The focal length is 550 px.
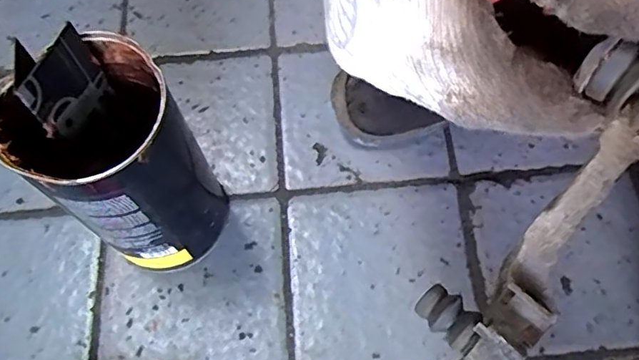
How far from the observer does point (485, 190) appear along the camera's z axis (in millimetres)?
475

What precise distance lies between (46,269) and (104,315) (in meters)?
0.07

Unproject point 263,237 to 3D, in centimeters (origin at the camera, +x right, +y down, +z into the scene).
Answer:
(-4.8, 4.9, 46.7)

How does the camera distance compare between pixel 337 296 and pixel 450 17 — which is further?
pixel 337 296

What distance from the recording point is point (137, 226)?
0.36 m

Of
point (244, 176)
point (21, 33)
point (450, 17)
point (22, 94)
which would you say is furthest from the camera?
point (21, 33)

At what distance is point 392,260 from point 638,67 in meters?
0.31

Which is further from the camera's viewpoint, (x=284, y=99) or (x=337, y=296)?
(x=284, y=99)

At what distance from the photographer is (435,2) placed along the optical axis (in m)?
0.17

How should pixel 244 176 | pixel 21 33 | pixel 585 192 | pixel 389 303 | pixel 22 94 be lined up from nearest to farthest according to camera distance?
pixel 585 192 < pixel 22 94 < pixel 389 303 < pixel 244 176 < pixel 21 33

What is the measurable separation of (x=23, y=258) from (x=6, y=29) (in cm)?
25.8

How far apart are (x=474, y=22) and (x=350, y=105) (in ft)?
1.01

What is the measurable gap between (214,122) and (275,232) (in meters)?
0.12

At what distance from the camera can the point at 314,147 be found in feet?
1.64

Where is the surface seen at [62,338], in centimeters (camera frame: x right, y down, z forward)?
(-20.2, 12.4, 43.4)

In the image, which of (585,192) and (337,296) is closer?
(585,192)

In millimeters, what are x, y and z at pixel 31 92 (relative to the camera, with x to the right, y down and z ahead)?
(-153, -46, 293)

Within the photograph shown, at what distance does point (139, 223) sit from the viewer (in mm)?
357

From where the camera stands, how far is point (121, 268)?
45.7 centimetres

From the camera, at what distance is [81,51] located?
0.33m

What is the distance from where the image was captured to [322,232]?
0.47 metres

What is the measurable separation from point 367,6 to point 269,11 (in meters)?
0.41

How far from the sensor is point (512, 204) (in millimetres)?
470
